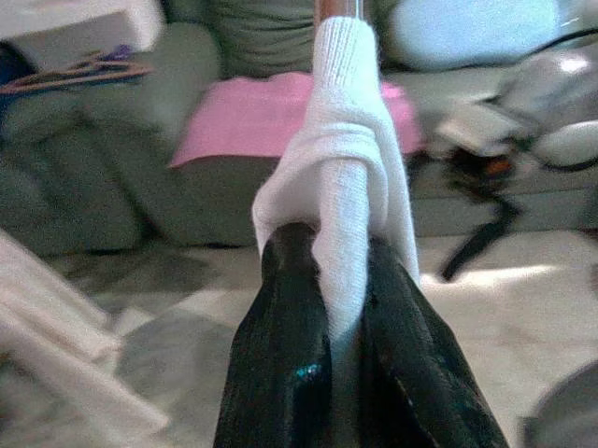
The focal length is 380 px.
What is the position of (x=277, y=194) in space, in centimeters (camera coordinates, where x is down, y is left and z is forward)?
(-0.6, 0.5, 8.3)

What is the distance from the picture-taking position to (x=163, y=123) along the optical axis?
88.5 cm

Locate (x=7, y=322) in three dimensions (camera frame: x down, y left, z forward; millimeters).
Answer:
(135, 396, 504)

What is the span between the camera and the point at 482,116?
0.277 metres

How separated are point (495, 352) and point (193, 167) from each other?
2.785ft

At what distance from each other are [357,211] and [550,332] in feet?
3.551

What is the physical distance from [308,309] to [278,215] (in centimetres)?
3.2

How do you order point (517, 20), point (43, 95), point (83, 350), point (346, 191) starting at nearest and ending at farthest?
point (346, 191) → point (83, 350) → point (43, 95) → point (517, 20)

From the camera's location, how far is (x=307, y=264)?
0.231ft

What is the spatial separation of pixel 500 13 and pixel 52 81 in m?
1.201

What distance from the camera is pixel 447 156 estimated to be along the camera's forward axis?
0.308m

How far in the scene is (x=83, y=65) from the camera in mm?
927

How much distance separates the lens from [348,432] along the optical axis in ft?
0.211

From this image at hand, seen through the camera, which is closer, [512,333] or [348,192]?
[348,192]

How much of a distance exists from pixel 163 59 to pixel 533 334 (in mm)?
1189

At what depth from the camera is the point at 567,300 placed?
0.974 m

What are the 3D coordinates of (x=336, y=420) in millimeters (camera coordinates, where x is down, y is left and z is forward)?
(34, -6, 64)

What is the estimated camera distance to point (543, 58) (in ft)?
0.940

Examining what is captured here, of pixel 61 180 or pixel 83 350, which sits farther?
pixel 61 180

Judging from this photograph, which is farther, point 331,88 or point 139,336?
point 139,336

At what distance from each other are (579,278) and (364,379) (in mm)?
1223

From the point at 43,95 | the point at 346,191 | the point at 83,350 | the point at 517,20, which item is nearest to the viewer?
the point at 346,191

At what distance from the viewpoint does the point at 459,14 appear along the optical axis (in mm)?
1066
